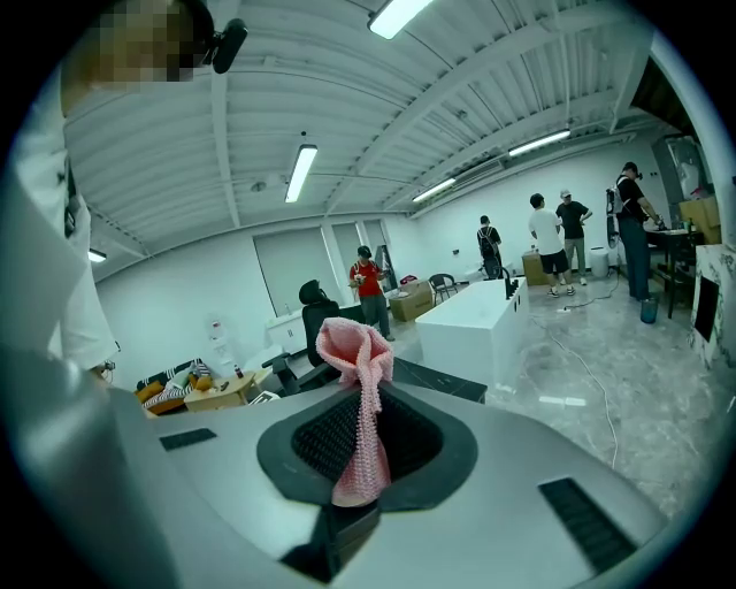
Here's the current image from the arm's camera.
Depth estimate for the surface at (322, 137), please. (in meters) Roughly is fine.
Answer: Estimated at 1.7m.
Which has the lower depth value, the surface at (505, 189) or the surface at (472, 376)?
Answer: The surface at (472, 376) sits closer.
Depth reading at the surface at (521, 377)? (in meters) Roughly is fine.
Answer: I'd estimate 1.1m.
